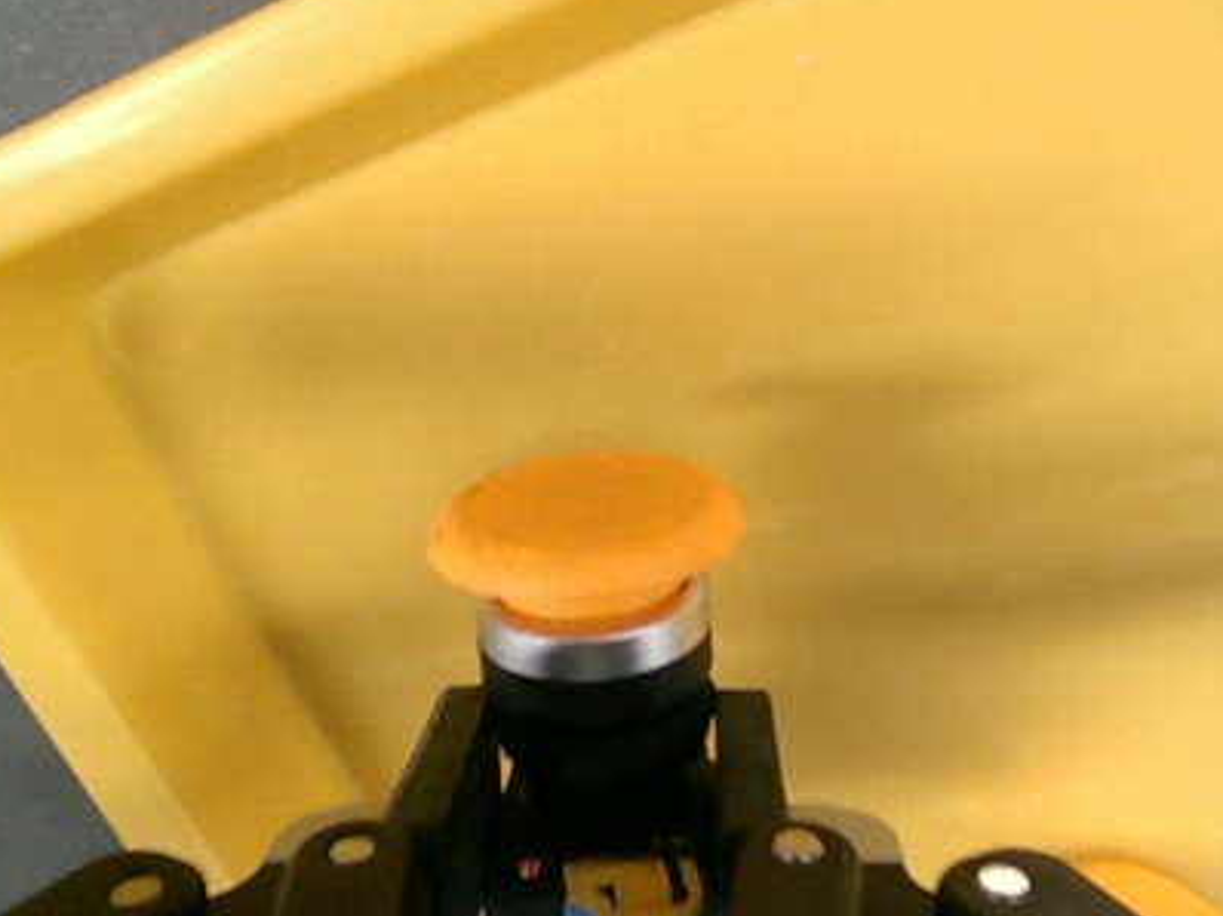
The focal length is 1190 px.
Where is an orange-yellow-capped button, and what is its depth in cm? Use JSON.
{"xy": [582, 536], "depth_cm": 14.5}
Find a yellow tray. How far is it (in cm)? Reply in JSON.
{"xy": [1049, 133], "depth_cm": 17.1}
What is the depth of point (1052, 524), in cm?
19.1
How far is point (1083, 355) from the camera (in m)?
0.181
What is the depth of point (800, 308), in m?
0.184
